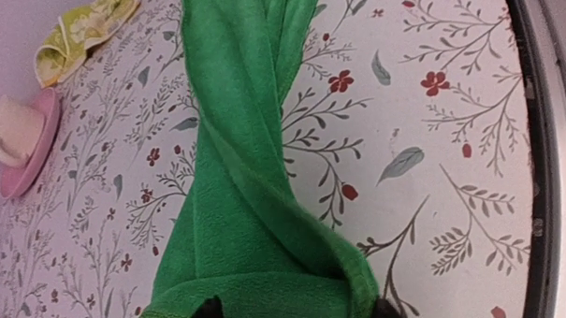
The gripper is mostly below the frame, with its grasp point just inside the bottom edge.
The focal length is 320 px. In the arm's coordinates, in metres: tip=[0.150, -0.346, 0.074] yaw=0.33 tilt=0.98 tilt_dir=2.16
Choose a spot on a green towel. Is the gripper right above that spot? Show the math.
Green towel: at (287, 278)
Spot straight below the gripper: (332, 311)
Gap right in the picture: about -0.022 m
Gap up in the picture: about 0.017 m
Picture right, in the arm's axes = (cos(yaw), sin(yaw)) = (cos(0.33), sin(0.33)) = (0.946, 0.324)
Picture up, in the arm's axes = (-sin(yaw), cos(yaw)) = (-0.324, 0.946)
Move = gap right * picture right + gap up * picture up = -0.022 * (0.946, 0.324) + 0.017 * (-0.324, 0.946) = (-0.026, 0.009) m
Target = tip + move = (0.150, -0.346) + (-0.026, 0.009) = (0.124, -0.337) m
Length of the move = sqrt((-0.026)^2 + 0.009^2) = 0.028 m
Lined up (within 0.02 m)? 0.028 >= 0.02, so no
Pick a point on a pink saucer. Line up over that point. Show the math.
Pink saucer: at (25, 178)
Spot straight below the gripper: (332, 311)
Gap right in the picture: about -0.426 m
Gap up in the picture: about 0.127 m
Picture right, in the arm's axes = (cos(yaw), sin(yaw)) = (cos(0.33), sin(0.33)) = (0.946, 0.324)
Picture up, in the arm's axes = (-sin(yaw), cos(yaw)) = (-0.324, 0.946)
Move = gap right * picture right + gap up * picture up = -0.426 * (0.946, 0.324) + 0.127 * (-0.324, 0.946) = (-0.444, -0.018) m
Target = tip + move = (0.150, -0.346) + (-0.444, -0.018) = (-0.294, -0.364) m
Length of the move = sqrt((-0.444)^2 + (-0.018)^2) = 0.444 m
Lined up already (within 0.02 m)? 0.444 >= 0.02, so no
